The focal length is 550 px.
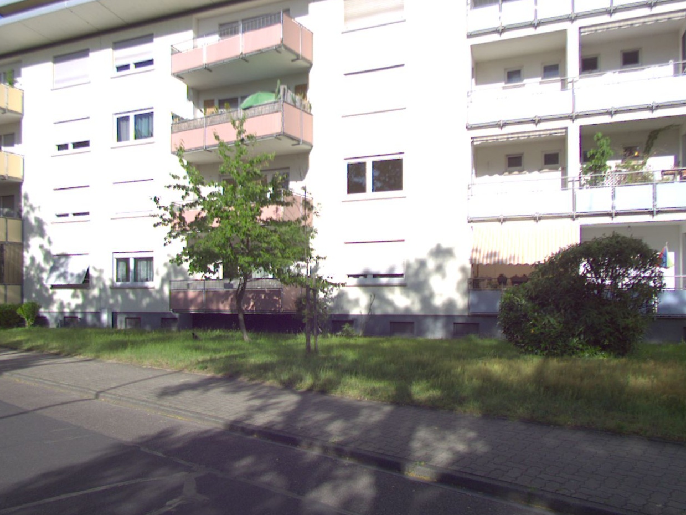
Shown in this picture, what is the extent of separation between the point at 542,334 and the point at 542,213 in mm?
7573

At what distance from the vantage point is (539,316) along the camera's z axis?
1122cm

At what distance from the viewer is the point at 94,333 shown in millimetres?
17608

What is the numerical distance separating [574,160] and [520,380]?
10472mm

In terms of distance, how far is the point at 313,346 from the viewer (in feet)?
43.4

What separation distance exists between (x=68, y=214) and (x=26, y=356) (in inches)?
421

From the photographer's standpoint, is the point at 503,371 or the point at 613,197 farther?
the point at 613,197

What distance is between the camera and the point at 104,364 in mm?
11585

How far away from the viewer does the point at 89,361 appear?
12.2 meters

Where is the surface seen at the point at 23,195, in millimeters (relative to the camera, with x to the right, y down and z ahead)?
(-13934, -2607, 23480)

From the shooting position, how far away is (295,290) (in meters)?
14.8

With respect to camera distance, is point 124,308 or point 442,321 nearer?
point 442,321

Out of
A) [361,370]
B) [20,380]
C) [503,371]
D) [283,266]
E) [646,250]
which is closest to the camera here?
[503,371]

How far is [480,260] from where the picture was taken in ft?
51.8

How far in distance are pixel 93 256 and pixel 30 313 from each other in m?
3.16

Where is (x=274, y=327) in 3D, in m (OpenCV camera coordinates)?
(-2.46, 2.44, 19.43)

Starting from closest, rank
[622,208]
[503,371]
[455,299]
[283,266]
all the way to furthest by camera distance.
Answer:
[503,371] < [283,266] < [622,208] < [455,299]

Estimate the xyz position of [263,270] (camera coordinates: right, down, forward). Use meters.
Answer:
(-2.01, 0.32, 13.74)

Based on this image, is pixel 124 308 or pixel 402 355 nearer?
pixel 402 355

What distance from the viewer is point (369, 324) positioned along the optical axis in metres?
17.9

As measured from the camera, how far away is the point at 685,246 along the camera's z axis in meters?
16.3

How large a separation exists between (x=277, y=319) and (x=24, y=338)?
8283 millimetres

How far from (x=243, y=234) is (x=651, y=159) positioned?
12283 mm
